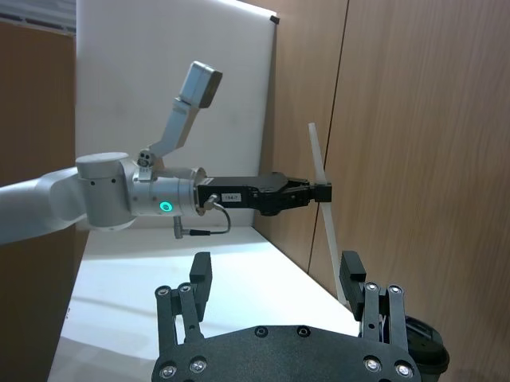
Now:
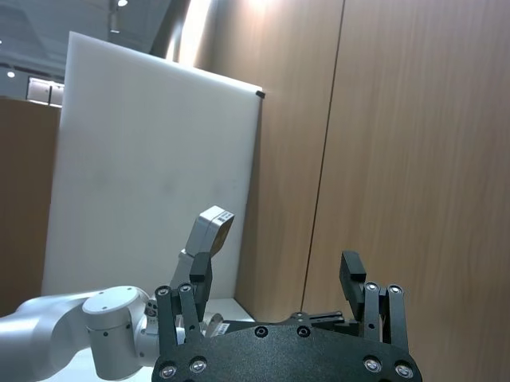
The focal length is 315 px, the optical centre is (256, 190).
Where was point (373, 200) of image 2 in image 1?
[387, 108]
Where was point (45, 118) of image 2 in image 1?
[60, 47]
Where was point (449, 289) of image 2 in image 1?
[457, 182]
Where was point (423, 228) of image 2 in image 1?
[435, 127]
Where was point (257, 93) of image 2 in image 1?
[271, 18]
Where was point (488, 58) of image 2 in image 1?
out of view
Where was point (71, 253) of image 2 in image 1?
hidden
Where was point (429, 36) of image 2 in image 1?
out of view
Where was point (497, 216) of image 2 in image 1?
out of view
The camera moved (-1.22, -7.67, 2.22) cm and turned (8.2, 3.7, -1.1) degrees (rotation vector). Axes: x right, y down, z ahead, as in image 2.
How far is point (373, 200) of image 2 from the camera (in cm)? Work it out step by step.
Same point in image 1: (387, 108)
Lens distortion: small
Corrected for the turn = (387, 108) rotated by (-8.2, -3.7, 1.1) degrees = (362, 158)
Parallax in y = 158 - 200 = -42 px
Pixels from centre = 158 - 190 = -32 px
Depth = (focal length * move down - pixels from centre * move ahead) / parallax = (315 * (-7.67) - (-32) * 2.22) / (-42) = (-2416.05 - (-71.04)) / (-42) = -2345.01 / (-42) = 55.8 cm
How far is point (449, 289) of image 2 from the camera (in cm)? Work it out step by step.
Same point in image 1: (457, 182)
Lens distortion: small
Corrected for the turn = (457, 182) rotated by (-8.2, -3.7, 1.1) degrees = (430, 230)
Parallax in y = 230 - 289 = -59 px
Pixels from centre = 230 - 190 = 40 px
Depth = (focal length * move down - pixels from centre * move ahead) / parallax = (315 * (-7.67) - 40 * 2.22) / (-59) = (-2416.05 - 88.8) / (-59) = -2504.85 / (-59) = 42.5 cm
